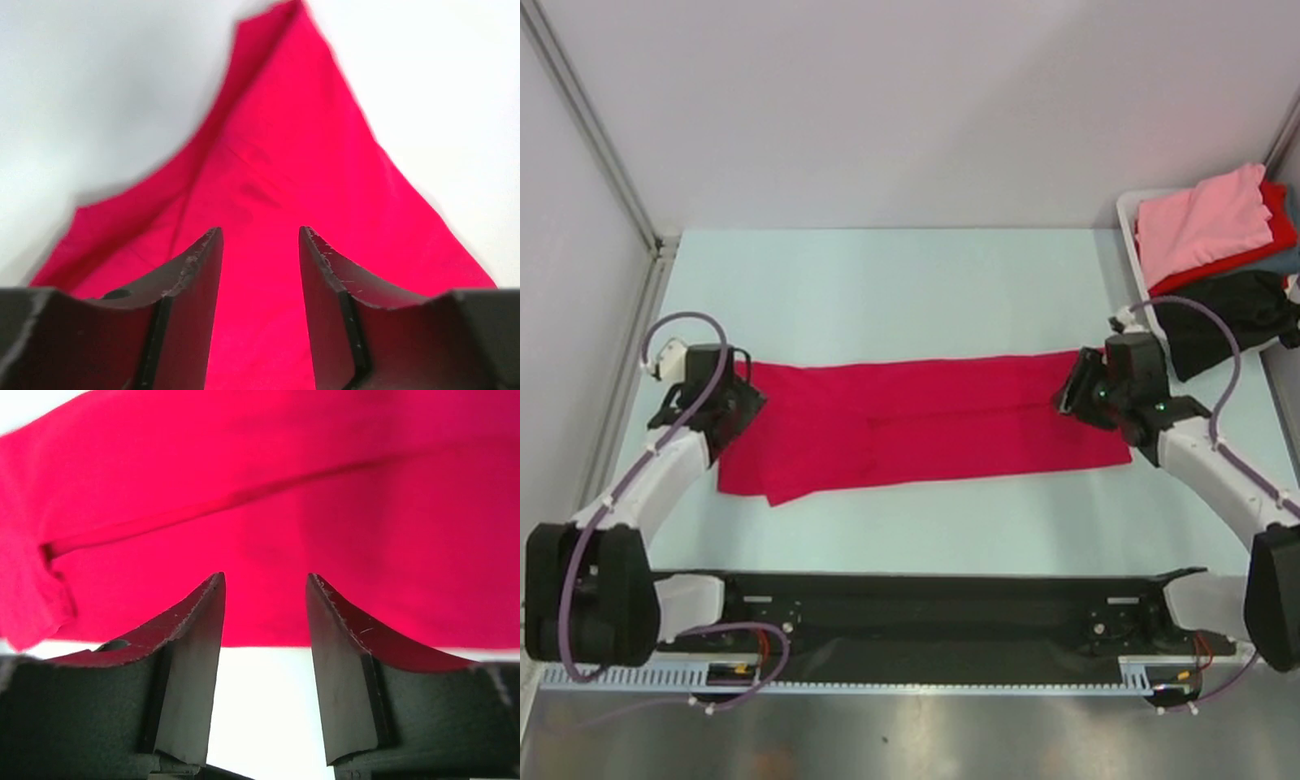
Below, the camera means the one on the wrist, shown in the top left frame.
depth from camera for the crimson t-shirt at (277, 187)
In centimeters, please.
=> 22.0 cm
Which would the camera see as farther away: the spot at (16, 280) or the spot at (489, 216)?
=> The spot at (489, 216)
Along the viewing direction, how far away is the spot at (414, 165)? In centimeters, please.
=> 28.0 cm
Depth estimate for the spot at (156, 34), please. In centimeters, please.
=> 18.3 cm
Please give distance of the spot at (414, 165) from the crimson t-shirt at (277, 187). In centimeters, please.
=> 14.0 cm
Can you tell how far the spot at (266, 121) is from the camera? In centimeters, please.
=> 21.1 cm
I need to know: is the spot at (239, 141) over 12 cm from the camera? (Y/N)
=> Y
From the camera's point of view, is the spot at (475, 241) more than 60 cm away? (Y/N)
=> N
